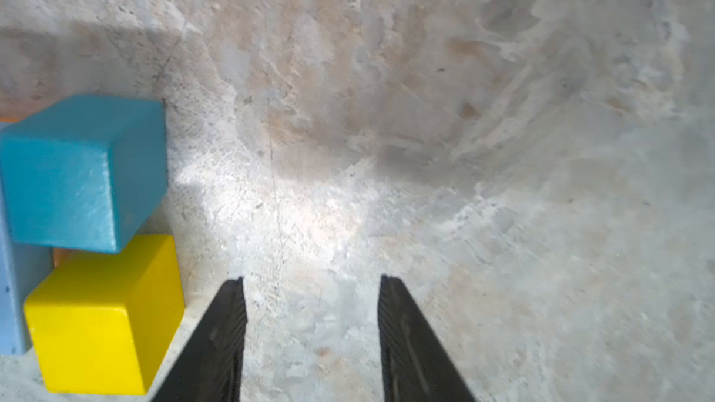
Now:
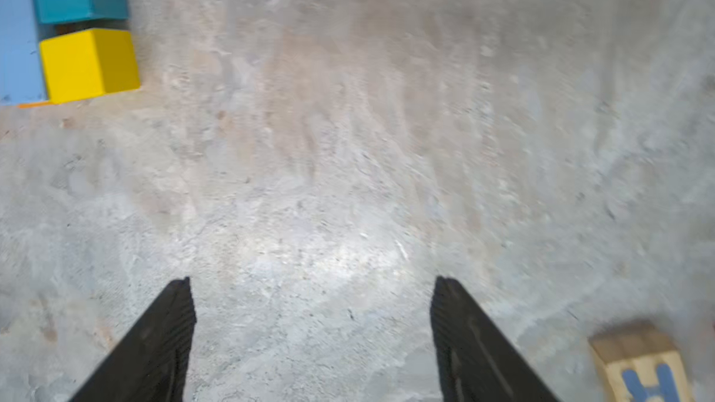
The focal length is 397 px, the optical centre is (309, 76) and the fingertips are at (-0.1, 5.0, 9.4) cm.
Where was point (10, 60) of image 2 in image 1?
out of view
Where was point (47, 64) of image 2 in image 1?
[36, 339]
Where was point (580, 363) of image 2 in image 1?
out of view
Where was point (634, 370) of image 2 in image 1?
out of view
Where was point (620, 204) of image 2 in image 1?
out of view
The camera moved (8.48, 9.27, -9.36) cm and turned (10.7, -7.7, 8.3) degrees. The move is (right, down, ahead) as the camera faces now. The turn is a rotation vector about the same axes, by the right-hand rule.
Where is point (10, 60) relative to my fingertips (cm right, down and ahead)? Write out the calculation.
Match in image 1: out of view, so can't triangulate
Estimated depth ≈ 19.9 cm
Right of the camera = (x - centre x) × depth / focal length = (10 - 309) × 19.9 / 397 = -15.0 cm
Down from the camera = (y - centre y) × depth / focal length = (60 - 76) × 19.9 / 397 = -0.8 cm
Offset = (right, down, depth) - fingertips = (-15.0, -0.8, 19.9) - (-0.1, 5.0, 9.4) = (-14.9, -5.8, 10.5) cm
Would closing now pinch that exact spot? no
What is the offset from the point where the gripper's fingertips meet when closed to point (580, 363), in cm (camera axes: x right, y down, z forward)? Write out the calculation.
Match in image 1: out of view, so can't triangulate
Estimated depth ≈ 18.7 cm
Right of the camera ≈ 12.9 cm
Down from the camera ≈ 12.7 cm
Offset = (right, down, depth) - fingertips = (12.9, 12.7, 18.7) - (-0.1, 5.0, 9.4) = (13.0, 7.7, 9.3) cm
Would closing now pinch that exact spot? no
